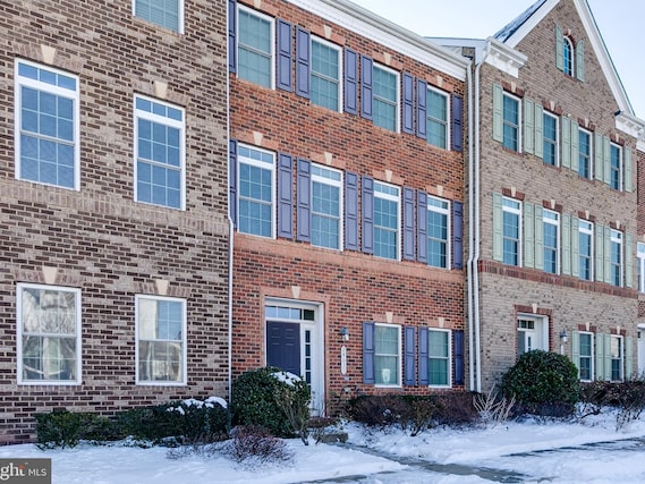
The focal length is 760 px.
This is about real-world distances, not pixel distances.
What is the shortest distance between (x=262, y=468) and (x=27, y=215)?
537cm

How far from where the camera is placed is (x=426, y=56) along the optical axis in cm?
2007

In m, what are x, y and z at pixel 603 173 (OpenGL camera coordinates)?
(9.40, 2.27, -25.36)

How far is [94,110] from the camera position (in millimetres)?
13108

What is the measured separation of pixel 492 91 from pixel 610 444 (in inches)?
396

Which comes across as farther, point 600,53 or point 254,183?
point 600,53

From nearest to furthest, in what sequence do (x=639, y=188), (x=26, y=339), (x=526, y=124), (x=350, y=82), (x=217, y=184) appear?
1. (x=26, y=339)
2. (x=217, y=184)
3. (x=350, y=82)
4. (x=526, y=124)
5. (x=639, y=188)

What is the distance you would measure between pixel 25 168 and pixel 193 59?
402 centimetres

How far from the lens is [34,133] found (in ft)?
40.4

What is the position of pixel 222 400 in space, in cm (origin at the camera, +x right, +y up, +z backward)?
(-179, -286, -1377)

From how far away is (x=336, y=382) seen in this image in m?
17.1

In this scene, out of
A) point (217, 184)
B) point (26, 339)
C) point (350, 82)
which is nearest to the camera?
point (26, 339)

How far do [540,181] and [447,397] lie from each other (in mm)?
7912

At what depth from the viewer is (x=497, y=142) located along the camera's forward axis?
828 inches

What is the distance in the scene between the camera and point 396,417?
15711 mm

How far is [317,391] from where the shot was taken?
1702 cm

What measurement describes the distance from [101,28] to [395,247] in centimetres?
895

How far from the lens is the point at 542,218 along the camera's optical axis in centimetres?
2259

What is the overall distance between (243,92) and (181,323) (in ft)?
16.8

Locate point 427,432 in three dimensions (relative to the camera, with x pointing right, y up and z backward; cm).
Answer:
(222, -401, -1603)

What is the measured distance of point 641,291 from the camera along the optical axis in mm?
27509

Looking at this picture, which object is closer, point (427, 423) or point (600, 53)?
point (427, 423)

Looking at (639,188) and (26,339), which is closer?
(26,339)
